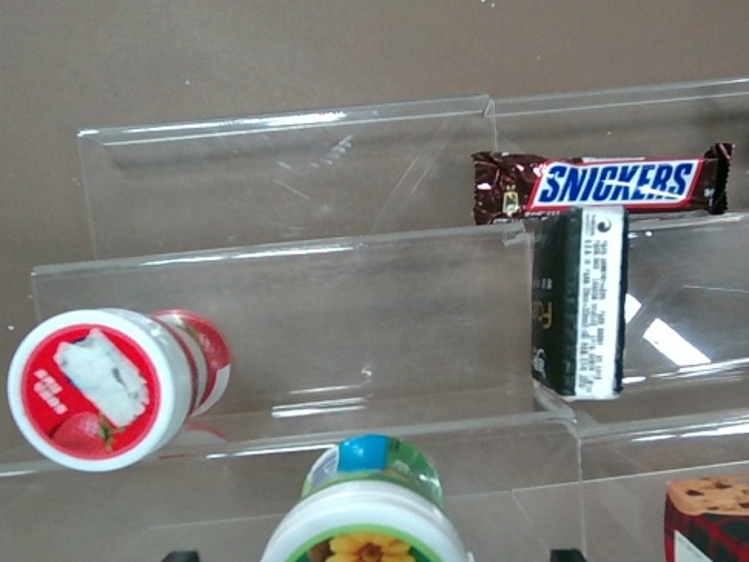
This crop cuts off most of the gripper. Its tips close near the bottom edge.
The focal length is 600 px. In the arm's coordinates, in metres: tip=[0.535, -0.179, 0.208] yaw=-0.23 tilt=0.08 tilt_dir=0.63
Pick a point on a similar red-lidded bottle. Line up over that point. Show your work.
Similar red-lidded bottle: at (105, 382)
Where the gripper would land: (378, 557)
Offset right in the image ≈ -0.088 m
Offset up in the image ≈ 0.044 m
Image right, in the arm's axes = (cos(yaw), sin(yaw)) = (cos(-0.23), sin(-0.23)) = (0.974, -0.228)
Image up, in the arm's axes = (-sin(yaw), cos(yaw)) = (0.228, 0.974)
Move = offset right × image right + offset up × image up = -0.088 × (0.974, -0.228) + 0.044 × (0.228, 0.974) = (-0.076, 0.063) m
Target = tip + move = (0.535, -0.179) + (-0.076, 0.063) = (0.459, -0.116) m
Distance to move = √((-0.076)² + 0.063²) = 0.099 m
Already lined up (within 0.02 m)? 0.099 ≥ 0.02, so no
